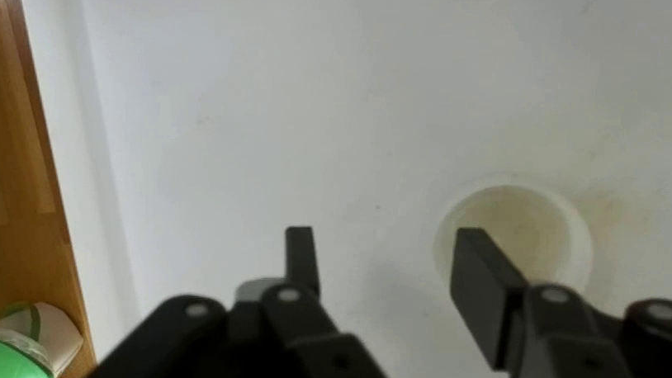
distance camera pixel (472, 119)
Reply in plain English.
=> In camera coordinates, pixel (472, 119) has a depth of 19.3cm.
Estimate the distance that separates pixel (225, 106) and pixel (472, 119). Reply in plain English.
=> The estimated distance from pixel (472, 119) to pixel (225, 106) is 7.8cm.
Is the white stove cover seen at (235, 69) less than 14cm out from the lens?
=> no
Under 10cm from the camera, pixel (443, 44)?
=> no
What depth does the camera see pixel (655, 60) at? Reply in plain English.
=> The depth at pixel (655, 60) is 18.7cm.
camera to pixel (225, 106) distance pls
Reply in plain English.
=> The image puts pixel (225, 106) at a depth of 19.7cm.
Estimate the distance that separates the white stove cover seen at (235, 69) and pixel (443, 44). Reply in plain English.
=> A straight line from the white stove cover seen at (235, 69) to pixel (443, 44) would be 6.5cm long.
